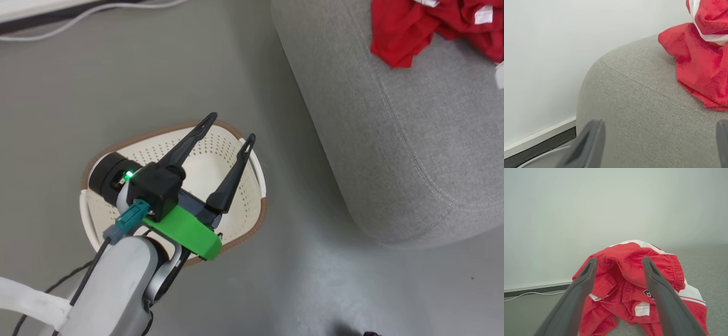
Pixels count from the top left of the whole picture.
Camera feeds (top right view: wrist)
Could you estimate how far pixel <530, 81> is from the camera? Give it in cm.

59.9 centimeters

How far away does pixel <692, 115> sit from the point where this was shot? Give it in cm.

37.1 centimeters

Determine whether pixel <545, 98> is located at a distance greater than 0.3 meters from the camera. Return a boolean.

True

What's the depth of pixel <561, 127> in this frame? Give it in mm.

703 millimeters

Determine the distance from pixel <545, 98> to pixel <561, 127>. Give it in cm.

9.7 centimeters

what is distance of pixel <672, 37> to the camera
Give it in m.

0.439 meters

